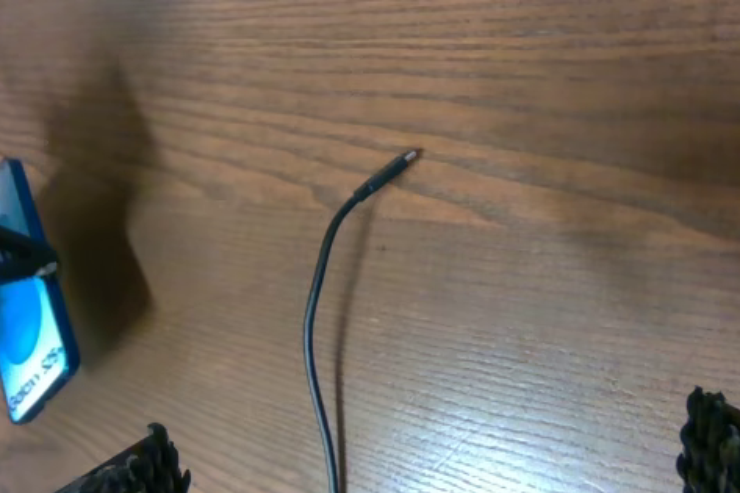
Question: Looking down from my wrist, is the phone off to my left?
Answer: Yes.

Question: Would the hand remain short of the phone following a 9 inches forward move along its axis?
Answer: No.

